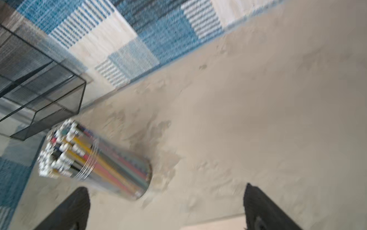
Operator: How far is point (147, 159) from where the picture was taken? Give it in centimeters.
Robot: ~41.9 cm
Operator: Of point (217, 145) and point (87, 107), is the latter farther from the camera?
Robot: yes
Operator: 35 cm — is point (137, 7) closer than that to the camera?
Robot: no
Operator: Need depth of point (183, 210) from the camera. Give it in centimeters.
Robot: ~33.3 cm
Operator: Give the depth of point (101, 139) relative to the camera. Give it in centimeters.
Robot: ~31.2 cm
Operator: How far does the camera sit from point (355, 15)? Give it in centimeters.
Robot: ~32.9 cm
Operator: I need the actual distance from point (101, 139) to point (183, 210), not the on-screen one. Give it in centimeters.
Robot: ~17.7 cm
